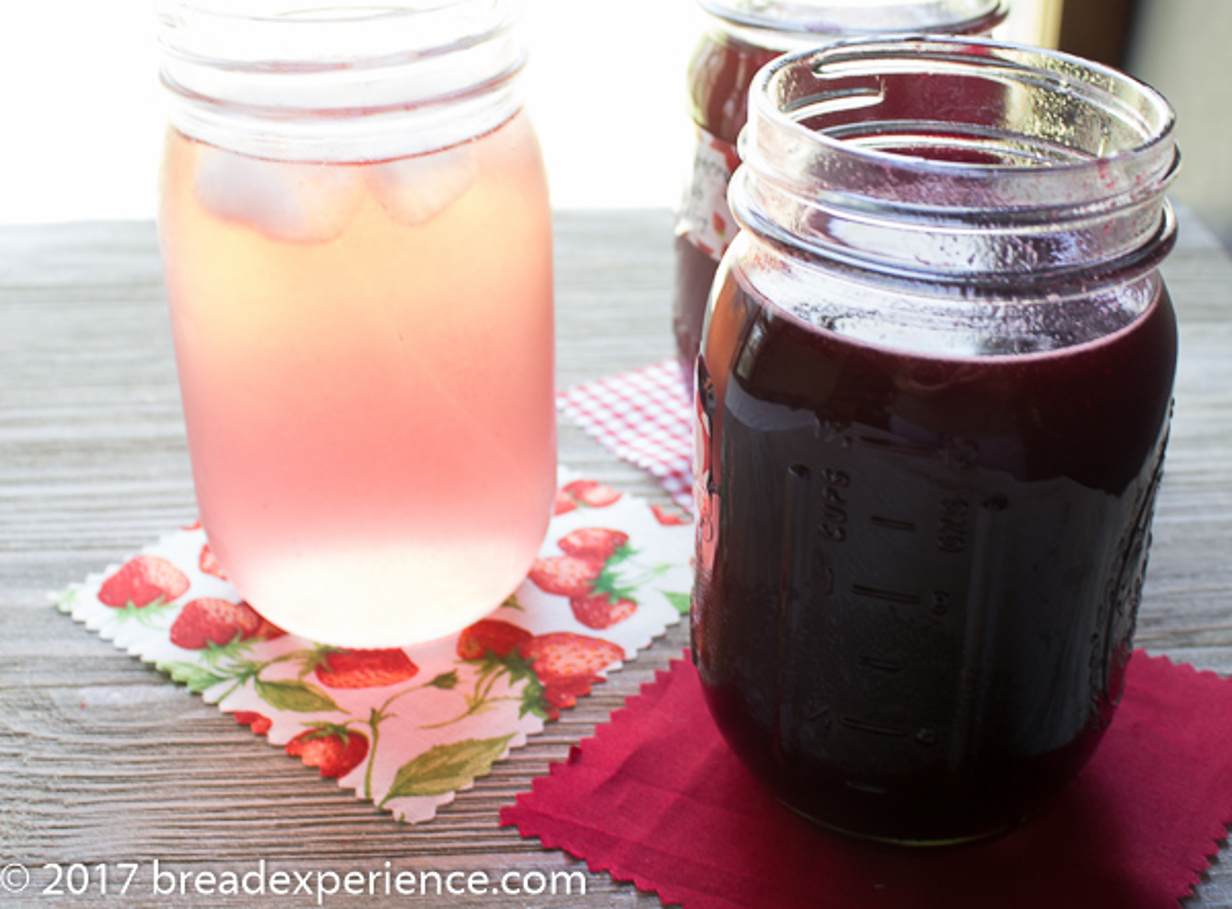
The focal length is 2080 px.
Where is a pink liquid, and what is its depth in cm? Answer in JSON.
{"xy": [366, 378], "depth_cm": 38.4}
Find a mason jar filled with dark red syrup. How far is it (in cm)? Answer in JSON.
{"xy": [933, 431], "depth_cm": 33.3}
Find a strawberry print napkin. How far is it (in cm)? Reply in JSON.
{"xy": [417, 686], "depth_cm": 41.4}
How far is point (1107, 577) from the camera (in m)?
0.353
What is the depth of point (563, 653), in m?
0.423
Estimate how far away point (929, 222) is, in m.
0.326
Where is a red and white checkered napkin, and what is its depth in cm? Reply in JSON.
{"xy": [641, 421], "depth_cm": 50.0}
